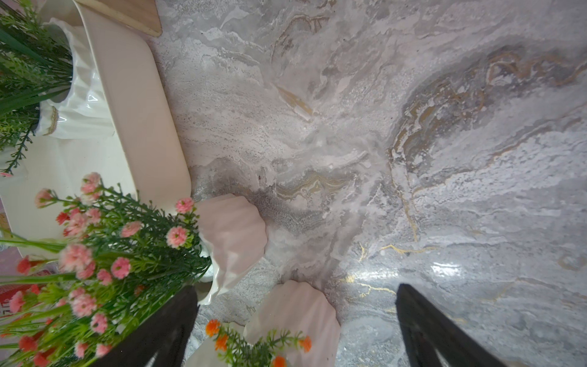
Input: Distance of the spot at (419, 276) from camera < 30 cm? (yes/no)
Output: Yes.
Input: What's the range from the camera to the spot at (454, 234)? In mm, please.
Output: 173 mm.
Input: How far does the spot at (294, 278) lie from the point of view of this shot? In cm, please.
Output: 23.9 cm.
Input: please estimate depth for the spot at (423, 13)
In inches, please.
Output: 6.3 in.
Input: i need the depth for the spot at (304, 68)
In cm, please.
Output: 20.2 cm.
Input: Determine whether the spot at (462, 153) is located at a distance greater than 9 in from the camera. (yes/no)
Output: No.
